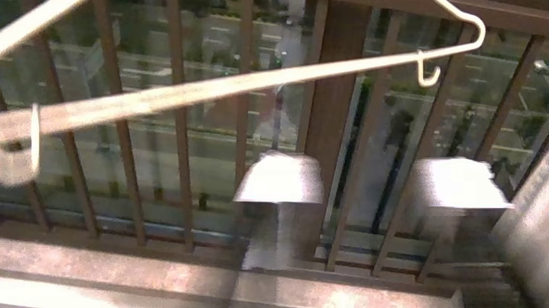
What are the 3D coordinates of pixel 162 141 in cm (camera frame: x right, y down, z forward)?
(-25.1, -2.6, 109.0)

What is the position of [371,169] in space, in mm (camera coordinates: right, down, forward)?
(209, 35, 999)

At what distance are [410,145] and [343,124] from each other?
5.78 inches

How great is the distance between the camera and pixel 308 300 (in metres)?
1.168

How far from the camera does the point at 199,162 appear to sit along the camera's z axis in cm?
110.3

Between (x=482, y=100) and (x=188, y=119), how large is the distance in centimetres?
59.1

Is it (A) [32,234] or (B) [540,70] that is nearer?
(B) [540,70]

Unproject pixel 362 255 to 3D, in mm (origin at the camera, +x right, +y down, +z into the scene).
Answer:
(228, 265, 1188)

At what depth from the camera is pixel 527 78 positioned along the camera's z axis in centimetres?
79.1

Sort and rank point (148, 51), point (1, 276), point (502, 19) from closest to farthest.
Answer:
point (502, 19), point (148, 51), point (1, 276)

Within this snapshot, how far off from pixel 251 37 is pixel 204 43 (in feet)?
0.312

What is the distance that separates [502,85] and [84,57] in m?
0.806

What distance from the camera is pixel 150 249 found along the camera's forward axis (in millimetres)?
1250

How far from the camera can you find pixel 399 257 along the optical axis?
1160mm

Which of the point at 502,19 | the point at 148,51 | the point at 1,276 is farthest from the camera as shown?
the point at 1,276

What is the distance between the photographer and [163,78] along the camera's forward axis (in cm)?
97.3

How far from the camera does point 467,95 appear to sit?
2.757 feet

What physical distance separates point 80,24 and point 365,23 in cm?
53.6

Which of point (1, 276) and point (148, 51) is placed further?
point (1, 276)

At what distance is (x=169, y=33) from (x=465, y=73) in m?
0.543

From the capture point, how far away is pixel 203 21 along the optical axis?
0.868 metres

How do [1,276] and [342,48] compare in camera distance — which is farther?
[1,276]

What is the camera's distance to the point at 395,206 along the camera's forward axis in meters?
1.063
